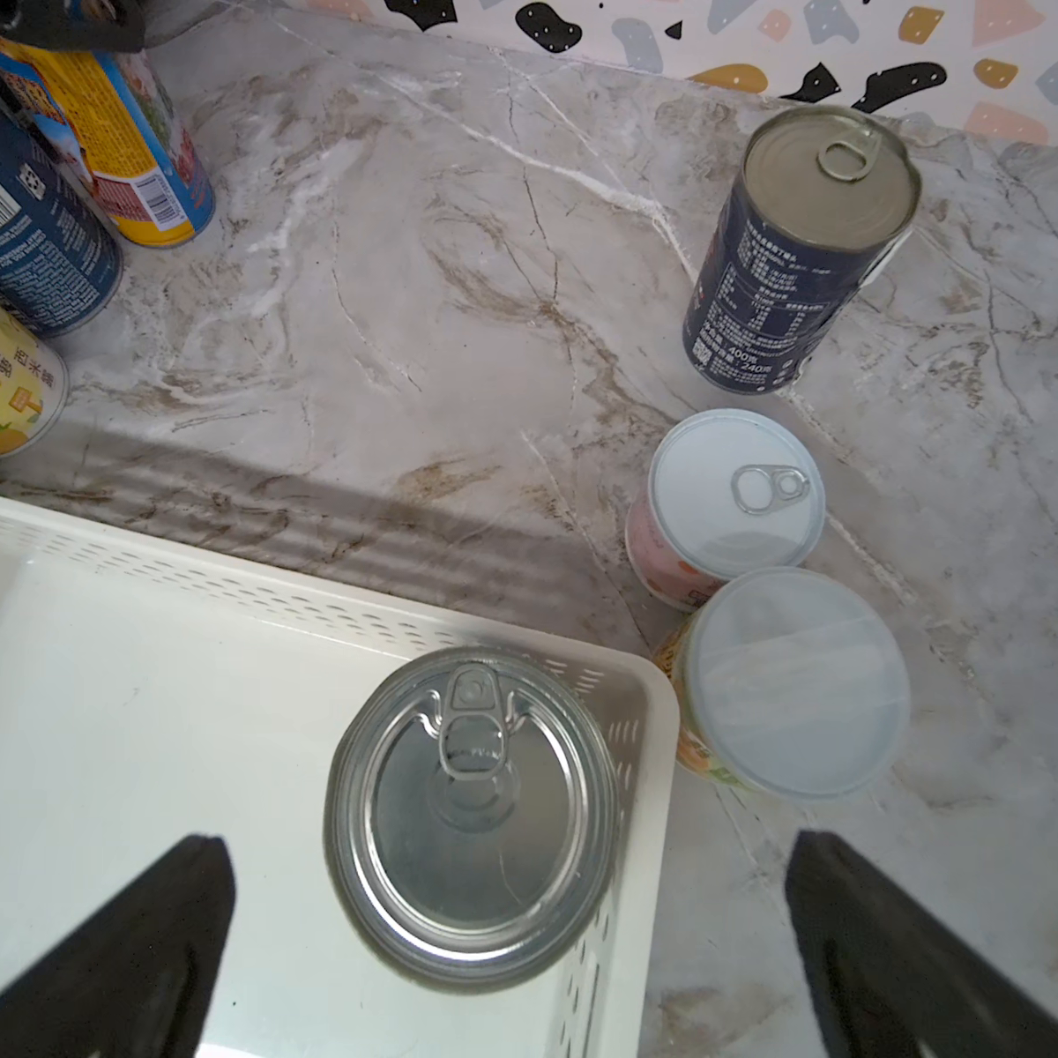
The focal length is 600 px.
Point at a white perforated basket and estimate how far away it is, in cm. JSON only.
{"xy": [76, 692], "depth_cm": 28.8}
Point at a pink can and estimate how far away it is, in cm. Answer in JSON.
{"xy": [728, 512], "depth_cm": 25.3}
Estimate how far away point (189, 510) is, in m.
0.320
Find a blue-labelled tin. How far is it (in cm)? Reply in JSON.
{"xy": [822, 200], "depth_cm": 24.8}
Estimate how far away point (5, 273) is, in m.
0.316
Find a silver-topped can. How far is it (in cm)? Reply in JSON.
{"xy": [469, 795], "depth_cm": 17.5}
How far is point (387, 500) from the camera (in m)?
0.321
